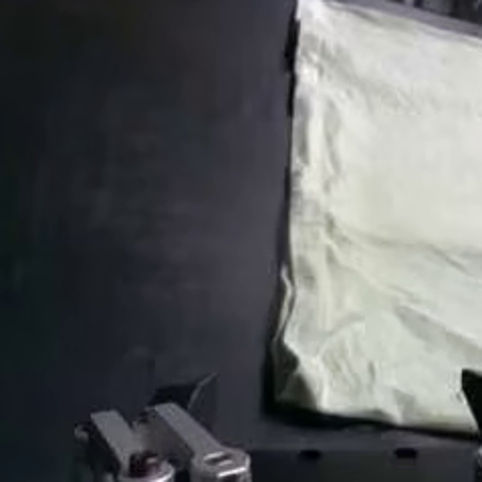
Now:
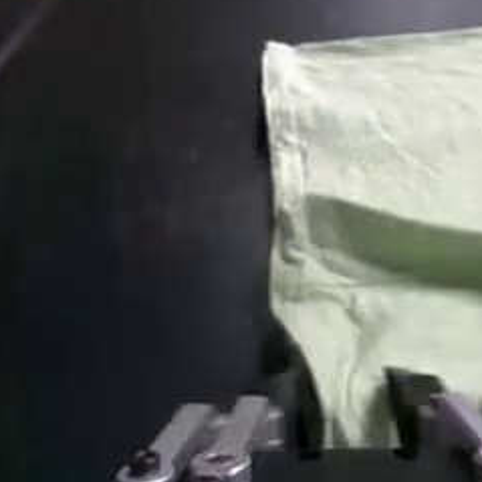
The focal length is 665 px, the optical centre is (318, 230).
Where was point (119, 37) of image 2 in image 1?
out of view
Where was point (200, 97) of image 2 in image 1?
[168, 77]
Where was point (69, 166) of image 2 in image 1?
out of view
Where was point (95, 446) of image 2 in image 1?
out of view
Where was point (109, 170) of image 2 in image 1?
[44, 124]
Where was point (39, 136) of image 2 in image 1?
out of view
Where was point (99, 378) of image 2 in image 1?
out of view
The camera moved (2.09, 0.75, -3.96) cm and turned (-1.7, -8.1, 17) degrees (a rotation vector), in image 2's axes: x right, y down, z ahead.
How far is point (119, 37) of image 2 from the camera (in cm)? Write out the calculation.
In image 1: out of view, so can't triangulate
Depth: about 54.5 cm
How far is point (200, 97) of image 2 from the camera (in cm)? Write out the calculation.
In image 1: (168, 77)
Lens distortion: small
With the camera's turn undone = (168, 77) rotated by (1.7, 8.1, -17) degrees = (222, 97)
Disparity in x = 222 - 200 = 22 px
Pixels from centre = 222 - 318 = -96 px
Depth = (focal length * move right - pixels from centre * move ahead) / disparity = (665 * 2.09 - (-96) * (-3.96)) / 22 = (1389.85 - 380.16) / 22 = 1009.69 / 22 = 45.9 cm
